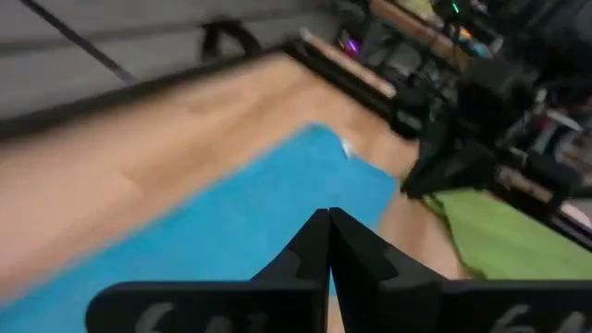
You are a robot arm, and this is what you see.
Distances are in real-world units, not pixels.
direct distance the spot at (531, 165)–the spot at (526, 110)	2 inches
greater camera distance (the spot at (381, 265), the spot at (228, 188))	the spot at (228, 188)
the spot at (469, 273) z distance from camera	14 inches
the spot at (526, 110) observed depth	11 inches
